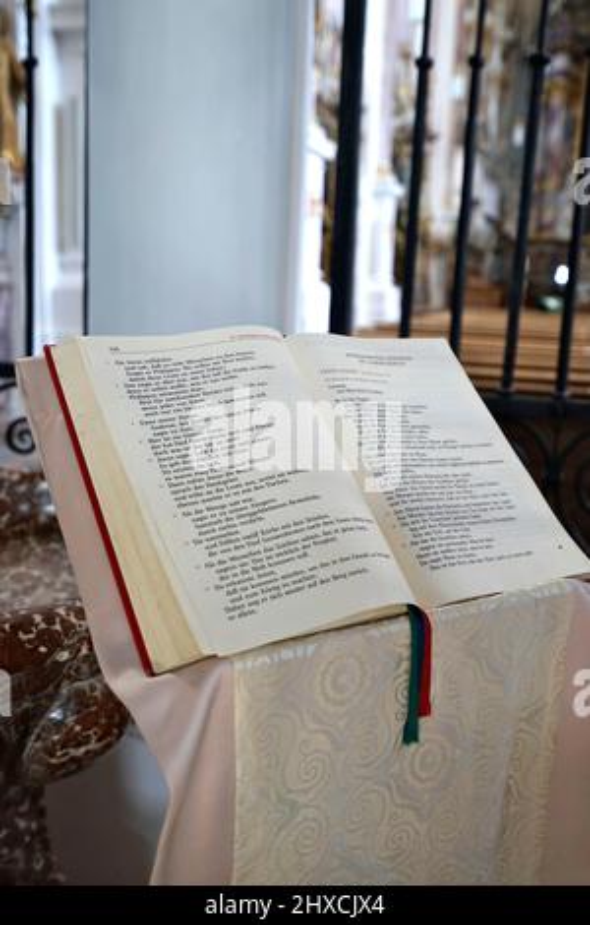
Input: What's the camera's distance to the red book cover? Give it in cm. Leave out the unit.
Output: 100.5
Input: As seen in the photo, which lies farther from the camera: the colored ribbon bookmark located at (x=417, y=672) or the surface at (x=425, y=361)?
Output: surface at (x=425, y=361)
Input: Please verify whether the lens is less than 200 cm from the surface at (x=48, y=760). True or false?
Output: True
